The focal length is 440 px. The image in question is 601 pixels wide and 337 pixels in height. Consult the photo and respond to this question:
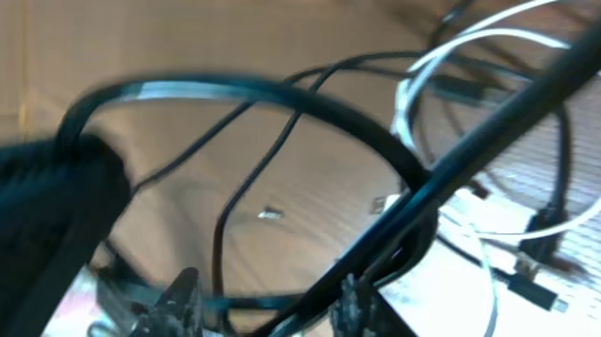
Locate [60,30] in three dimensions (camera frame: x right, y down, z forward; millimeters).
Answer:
(-371, -213, 642)

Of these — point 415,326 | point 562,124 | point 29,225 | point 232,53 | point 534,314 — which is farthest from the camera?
point 232,53

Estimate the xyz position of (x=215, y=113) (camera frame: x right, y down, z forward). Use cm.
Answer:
(-8.3, -5.3, 42.3)

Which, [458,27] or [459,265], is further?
[459,265]

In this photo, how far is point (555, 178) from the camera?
0.804 ft

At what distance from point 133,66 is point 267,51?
0.227 metres

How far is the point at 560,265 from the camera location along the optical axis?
0.250 m

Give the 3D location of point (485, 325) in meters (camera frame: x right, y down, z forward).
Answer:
(0.110, 0.094, 0.282)

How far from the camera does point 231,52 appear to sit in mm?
394

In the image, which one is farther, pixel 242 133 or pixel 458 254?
pixel 242 133

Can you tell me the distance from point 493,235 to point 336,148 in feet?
0.392

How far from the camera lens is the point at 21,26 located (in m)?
0.742

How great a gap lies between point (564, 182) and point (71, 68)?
25.01 inches

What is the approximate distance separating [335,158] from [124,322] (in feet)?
1.315

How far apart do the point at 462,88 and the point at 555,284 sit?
0.118 metres

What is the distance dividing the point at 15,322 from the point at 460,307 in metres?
0.256

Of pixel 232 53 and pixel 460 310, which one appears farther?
pixel 232 53

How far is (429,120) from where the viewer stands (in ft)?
0.932

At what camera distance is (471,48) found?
10.28 inches

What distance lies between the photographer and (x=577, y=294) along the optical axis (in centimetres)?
24.7

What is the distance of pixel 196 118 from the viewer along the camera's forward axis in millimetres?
445

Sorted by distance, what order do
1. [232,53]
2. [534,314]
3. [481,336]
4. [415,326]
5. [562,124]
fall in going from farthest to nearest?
[232,53], [415,326], [481,336], [534,314], [562,124]

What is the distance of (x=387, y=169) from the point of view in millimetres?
309
